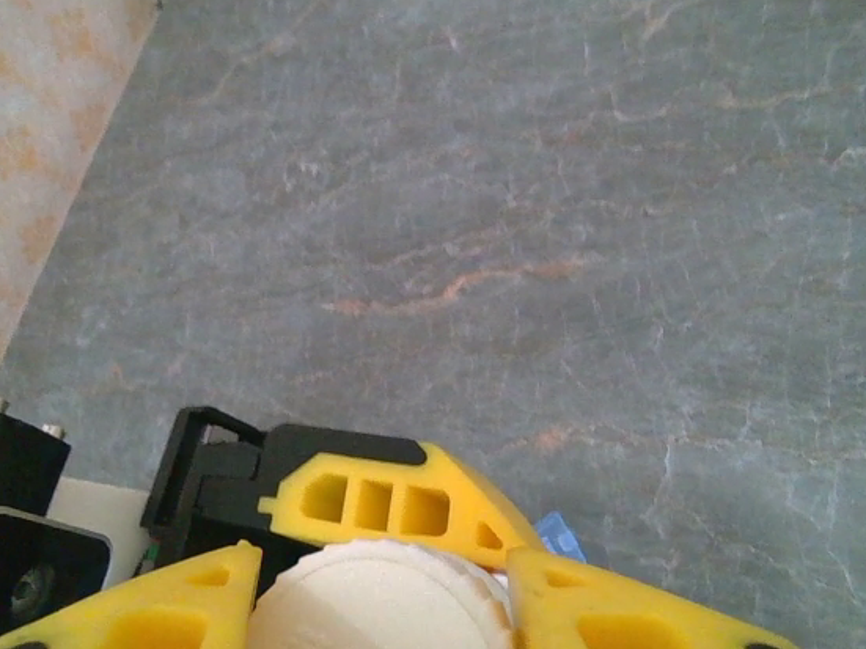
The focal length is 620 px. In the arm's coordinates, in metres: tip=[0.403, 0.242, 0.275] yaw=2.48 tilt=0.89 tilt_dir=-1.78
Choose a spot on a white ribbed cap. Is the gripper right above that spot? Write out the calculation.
White ribbed cap: at (387, 640)
Spot straight below the gripper: (395, 576)
Gap right in the picture ≈ 0.005 m
Gap up in the picture ≈ -0.008 m
Picture right, in the arm's axes = (cos(yaw), sin(yaw)) = (cos(2.48), sin(2.48)) = (-0.789, 0.614)
Picture up, in the arm's axes = (-sin(yaw), cos(yaw)) = (-0.614, -0.789)
Move = gap right × picture right + gap up × picture up = 0.005 × (-0.789, 0.614) + (-0.008) × (-0.614, -0.789) = (0.001, 0.009) m
Target = tip + move = (0.403, 0.242) + (0.001, 0.009) = (0.404, 0.251) m
Length of the move = √(0.001² + 0.009²) = 0.009 m
Lined up (within 0.02 m)? 0.009 < 0.02, so yes
